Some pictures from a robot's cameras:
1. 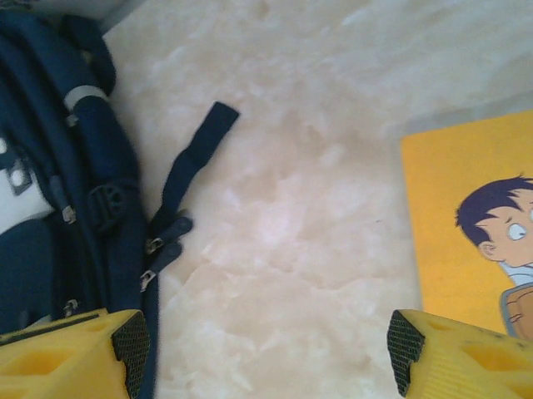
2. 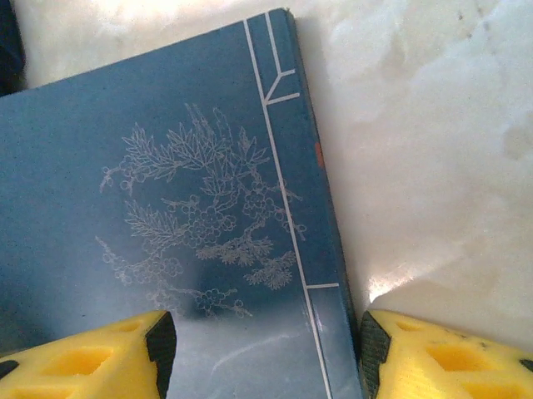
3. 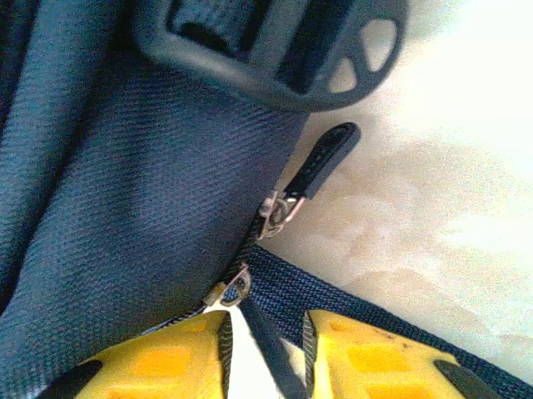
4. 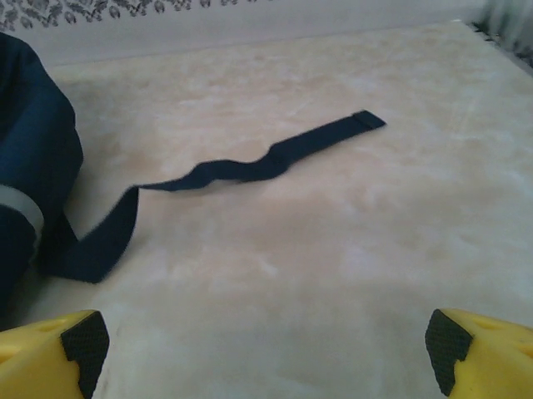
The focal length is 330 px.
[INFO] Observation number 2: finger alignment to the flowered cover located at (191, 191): Left 21 millimetres / up 36 millimetres.
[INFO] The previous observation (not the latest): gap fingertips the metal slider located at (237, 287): 14 millimetres.
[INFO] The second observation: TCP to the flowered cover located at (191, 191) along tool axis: 14 millimetres.
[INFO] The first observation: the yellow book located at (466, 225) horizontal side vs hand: Right.
